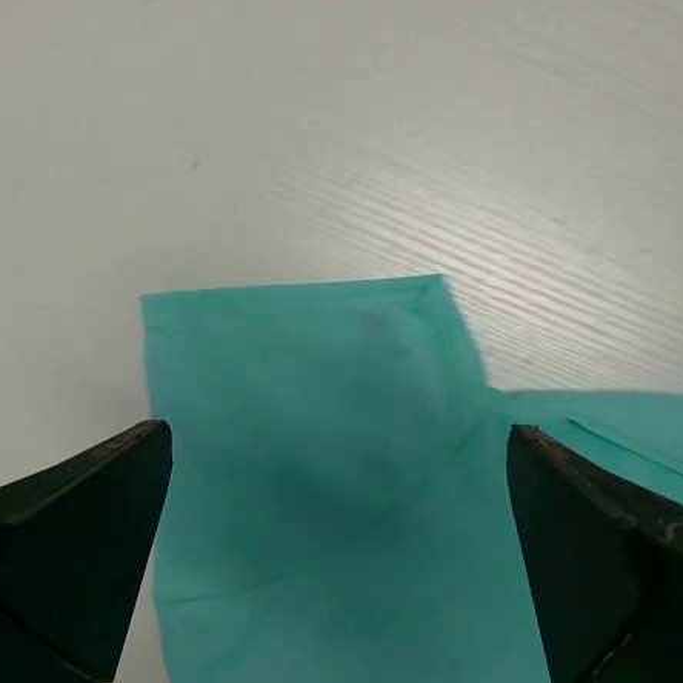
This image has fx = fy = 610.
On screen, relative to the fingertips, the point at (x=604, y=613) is lower.
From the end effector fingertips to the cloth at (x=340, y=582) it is 149 mm.
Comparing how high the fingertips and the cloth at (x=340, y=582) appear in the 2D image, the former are higher.
